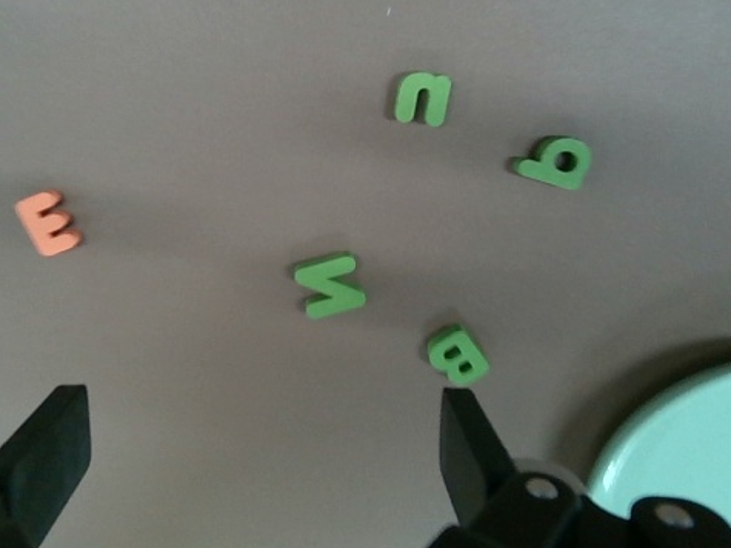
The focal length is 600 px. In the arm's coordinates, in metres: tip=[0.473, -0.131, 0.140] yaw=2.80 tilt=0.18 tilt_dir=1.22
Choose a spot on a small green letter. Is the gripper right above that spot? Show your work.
Small green letter: pixel (417, 82)
Going straight down, the gripper lands at: (282, 240)
Error right in the picture ≈ 0.066 m
Error up in the picture ≈ 0.081 m
Picture right, in the arm's axes = (cos(yaw), sin(yaw)) = (cos(2.80), sin(2.80)) = (-0.942, 0.335)
Picture up, in the arm's axes = (-sin(yaw), cos(yaw)) = (-0.335, -0.942)
Move = error right * picture right + error up * picture up = 0.066 * (-0.942, 0.335) + 0.081 * (-0.335, -0.942) = (-0.089, -0.054) m
Target = tip + move = (0.473, -0.131) + (-0.089, -0.054) = (0.384, -0.185) m
Length of the move = sqrt((-0.089)^2 + (-0.054)^2) = 0.104 m
Lined up (within 0.02 m)? 0.104 >= 0.02, so no
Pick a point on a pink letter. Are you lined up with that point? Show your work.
Pink letter: pixel (45, 223)
Going straight down, the gripper lands at: (282, 240)
Error right in the picture ≈ -0.119 m
Error up in the picture ≈ 0.013 m
Picture right, in the arm's axes = (cos(yaw), sin(yaw)) = (cos(2.80), sin(2.80)) = (-0.942, 0.335)
Picture up, in the arm's axes = (-sin(yaw), cos(yaw)) = (-0.335, -0.942)
Move = error right * picture right + error up * picture up = -0.119 * (-0.942, 0.335) + 0.013 * (-0.335, -0.942) = (0.108, -0.052) m
Target = tip + move = (0.473, -0.131) + (0.108, -0.052) = (0.581, -0.183) m
Length of the move = sqrt(0.108^2 + (-0.052)^2) = 0.120 m
Lined up (within 0.02 m)? 0.120 >= 0.02, so no
